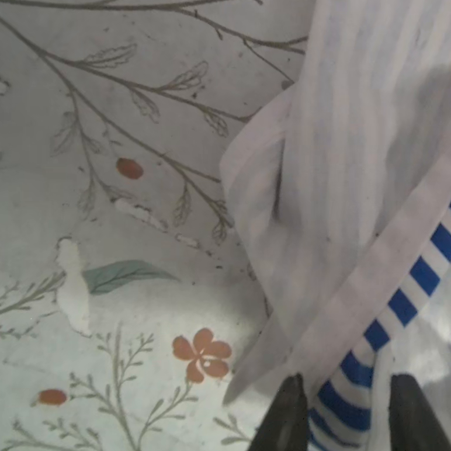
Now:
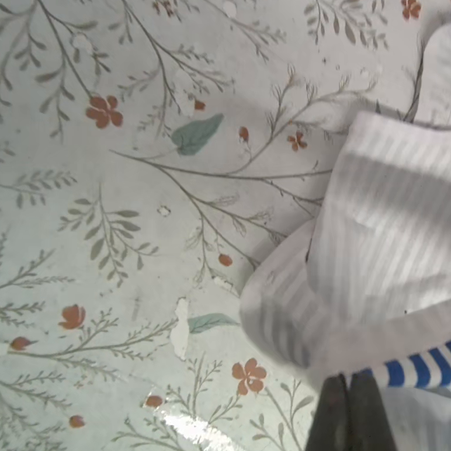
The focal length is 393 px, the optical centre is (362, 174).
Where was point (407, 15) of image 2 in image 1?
out of view
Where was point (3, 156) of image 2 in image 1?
out of view
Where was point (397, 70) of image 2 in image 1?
out of view
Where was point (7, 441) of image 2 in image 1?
out of view
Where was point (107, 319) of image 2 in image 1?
out of view
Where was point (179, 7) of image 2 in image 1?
out of view
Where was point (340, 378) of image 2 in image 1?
on the gripper
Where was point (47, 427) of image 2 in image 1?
out of view
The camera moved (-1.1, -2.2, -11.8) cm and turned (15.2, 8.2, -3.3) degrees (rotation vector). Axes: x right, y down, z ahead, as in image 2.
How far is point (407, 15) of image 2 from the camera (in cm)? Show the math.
In image 1: out of view, so can't triangulate
Estimated depth ≈ 27.3 cm
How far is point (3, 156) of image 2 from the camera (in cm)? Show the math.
In image 1: out of view, so can't triangulate
Estimated depth ≈ 20.5 cm
